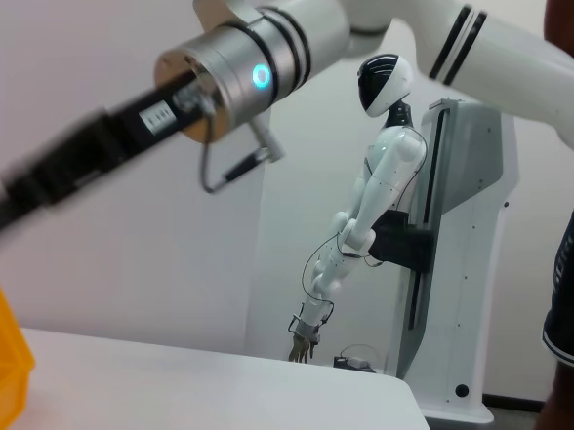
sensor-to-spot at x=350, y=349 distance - 2.5 metres.
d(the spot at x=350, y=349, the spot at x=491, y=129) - 1.1 metres.
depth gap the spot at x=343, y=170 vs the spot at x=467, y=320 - 0.6 metres.
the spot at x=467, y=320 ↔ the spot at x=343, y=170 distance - 0.9 metres.
